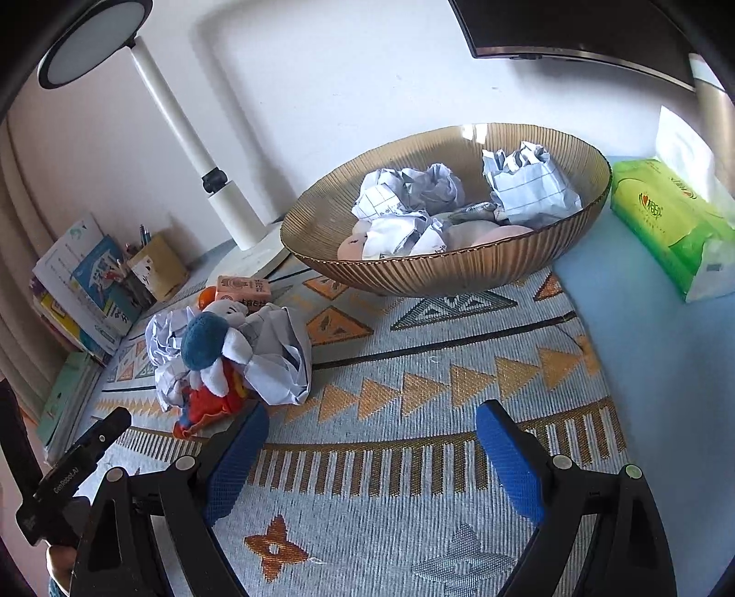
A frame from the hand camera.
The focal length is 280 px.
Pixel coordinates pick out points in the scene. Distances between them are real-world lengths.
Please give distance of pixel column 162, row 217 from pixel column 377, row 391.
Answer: Around 21.7 in.
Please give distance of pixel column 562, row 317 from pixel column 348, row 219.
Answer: Around 8.3 in.
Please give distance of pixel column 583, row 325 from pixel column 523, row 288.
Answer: Around 2.0 in.
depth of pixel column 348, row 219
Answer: Around 10.5 in.
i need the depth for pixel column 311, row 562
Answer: Around 4.1 in.
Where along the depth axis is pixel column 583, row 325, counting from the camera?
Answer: Around 5.3 in.
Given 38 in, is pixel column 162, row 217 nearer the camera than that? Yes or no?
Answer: Yes.
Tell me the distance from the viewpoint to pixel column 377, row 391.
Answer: Around 6.5 in.
